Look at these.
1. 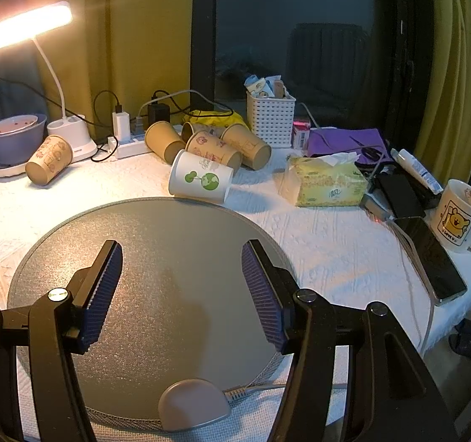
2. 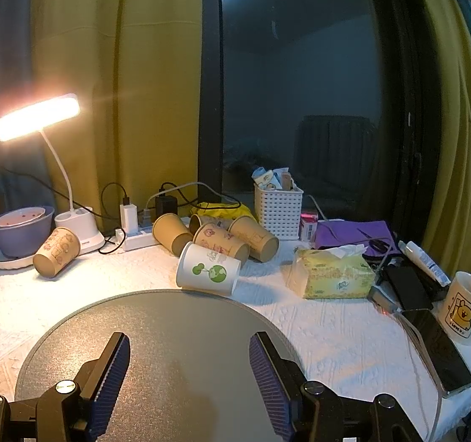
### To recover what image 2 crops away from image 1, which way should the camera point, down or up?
down

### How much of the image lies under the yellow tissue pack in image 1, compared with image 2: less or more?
more

